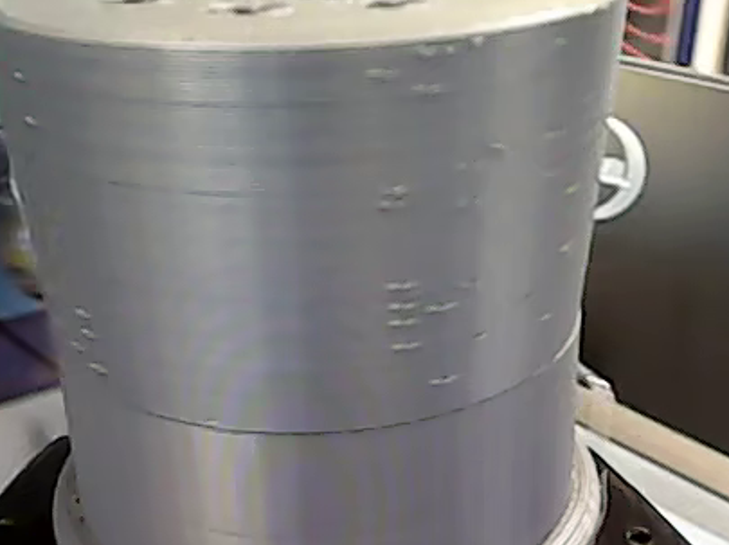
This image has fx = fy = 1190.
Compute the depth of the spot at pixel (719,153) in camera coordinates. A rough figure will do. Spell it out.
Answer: five hundred fourteen millimetres
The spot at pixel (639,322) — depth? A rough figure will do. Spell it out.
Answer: five hundred forty-eight millimetres
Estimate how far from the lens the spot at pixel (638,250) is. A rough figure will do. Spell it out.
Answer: five hundred forty-one millimetres
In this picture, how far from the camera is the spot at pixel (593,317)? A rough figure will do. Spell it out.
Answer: five hundred sixty-two millimetres
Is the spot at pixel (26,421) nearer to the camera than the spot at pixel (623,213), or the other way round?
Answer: the spot at pixel (26,421)
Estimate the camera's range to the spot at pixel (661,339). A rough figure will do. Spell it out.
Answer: five hundred forty-five millimetres
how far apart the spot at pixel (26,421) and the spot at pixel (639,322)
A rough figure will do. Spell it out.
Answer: three hundred thirty-four millimetres
